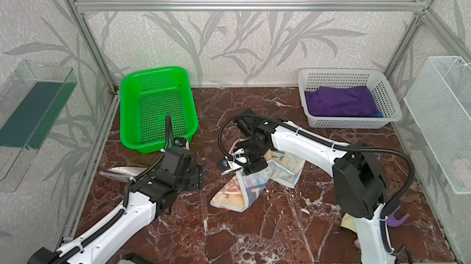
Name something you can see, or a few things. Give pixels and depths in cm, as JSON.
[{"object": "purple towel", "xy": [355, 100], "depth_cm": 115.2}, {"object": "white plastic basket", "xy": [374, 79], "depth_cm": 117.1}]
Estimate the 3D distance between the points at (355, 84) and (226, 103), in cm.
55.0
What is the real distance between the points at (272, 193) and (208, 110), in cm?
43.1
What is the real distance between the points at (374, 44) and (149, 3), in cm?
87.2
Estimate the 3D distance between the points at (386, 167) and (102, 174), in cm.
99.1
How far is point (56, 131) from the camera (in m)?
0.911
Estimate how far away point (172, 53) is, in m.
1.157
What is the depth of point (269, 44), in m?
1.127
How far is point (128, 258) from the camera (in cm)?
66.4
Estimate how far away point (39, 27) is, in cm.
83.1
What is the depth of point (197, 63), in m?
1.194
